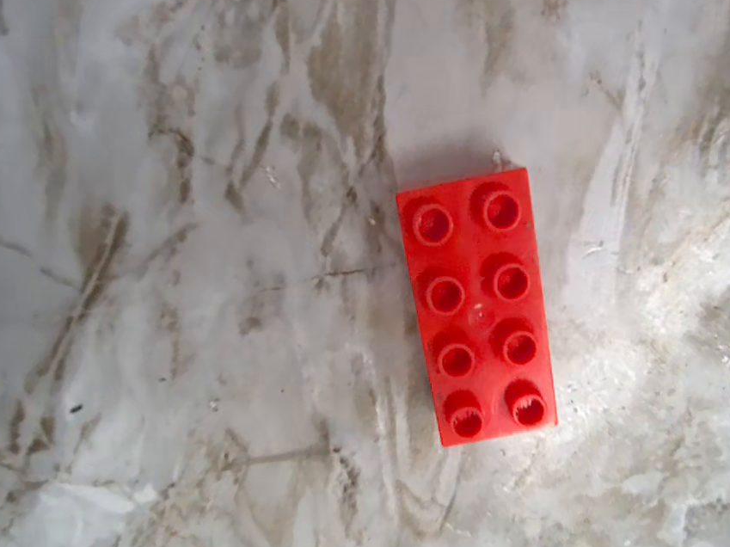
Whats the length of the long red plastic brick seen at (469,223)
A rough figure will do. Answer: It measures roughly 6 centimetres.
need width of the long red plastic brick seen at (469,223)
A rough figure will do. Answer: 3 centimetres, roughly.
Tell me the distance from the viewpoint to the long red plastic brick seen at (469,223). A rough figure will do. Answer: 14 centimetres.
